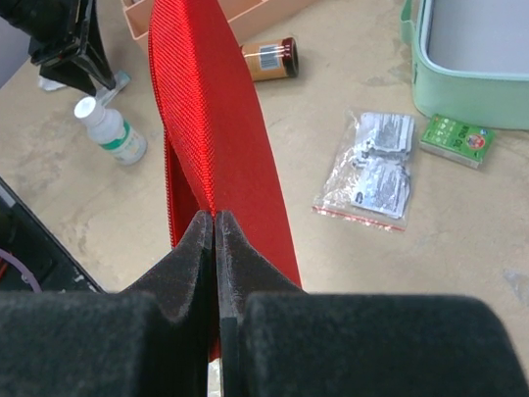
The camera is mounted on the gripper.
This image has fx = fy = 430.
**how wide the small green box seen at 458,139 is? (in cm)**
3.7 cm

